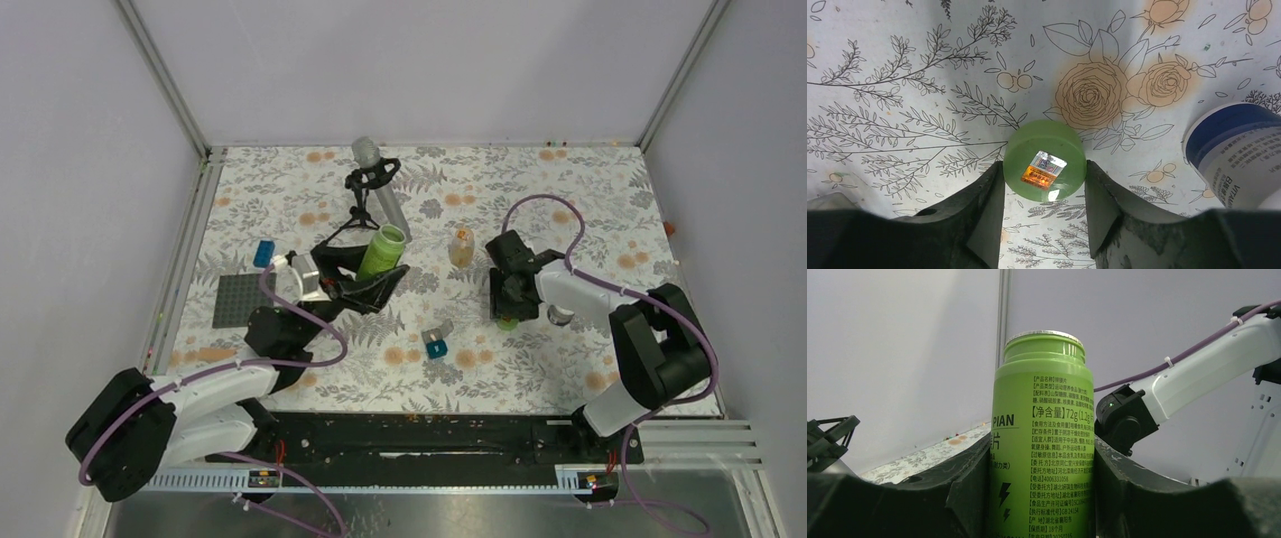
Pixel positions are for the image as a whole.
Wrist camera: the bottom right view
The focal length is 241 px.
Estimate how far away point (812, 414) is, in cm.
48.7
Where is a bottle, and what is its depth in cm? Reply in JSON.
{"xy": [1044, 437], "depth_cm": 9.4}
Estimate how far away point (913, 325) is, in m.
0.623
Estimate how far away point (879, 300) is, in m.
0.540
